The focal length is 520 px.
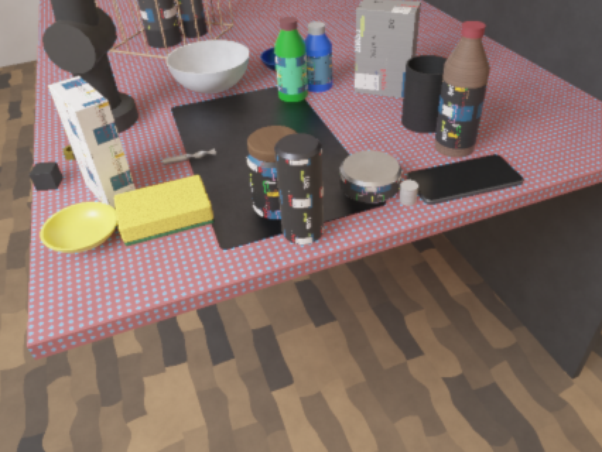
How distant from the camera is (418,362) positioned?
1.241 m

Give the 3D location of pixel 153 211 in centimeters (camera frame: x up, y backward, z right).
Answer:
(1.9, -67.0, -18.6)

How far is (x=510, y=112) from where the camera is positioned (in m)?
0.879

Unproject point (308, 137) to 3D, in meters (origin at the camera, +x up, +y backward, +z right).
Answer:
(0.100, -0.592, 0.009)

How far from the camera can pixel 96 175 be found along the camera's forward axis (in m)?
0.685

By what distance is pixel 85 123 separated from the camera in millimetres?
633

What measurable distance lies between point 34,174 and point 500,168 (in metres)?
0.665

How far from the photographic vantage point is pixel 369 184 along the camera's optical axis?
687 mm

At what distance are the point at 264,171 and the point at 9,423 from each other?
950 mm

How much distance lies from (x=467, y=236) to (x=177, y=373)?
32.90 inches

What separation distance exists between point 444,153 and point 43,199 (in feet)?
1.934

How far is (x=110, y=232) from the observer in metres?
0.664

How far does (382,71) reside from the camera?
0.912 meters

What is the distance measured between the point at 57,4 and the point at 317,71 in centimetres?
42.2

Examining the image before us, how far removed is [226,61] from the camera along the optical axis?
1025 millimetres

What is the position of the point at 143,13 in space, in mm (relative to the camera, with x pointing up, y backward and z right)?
(453, -1113, -334)

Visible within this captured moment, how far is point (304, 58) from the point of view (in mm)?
898
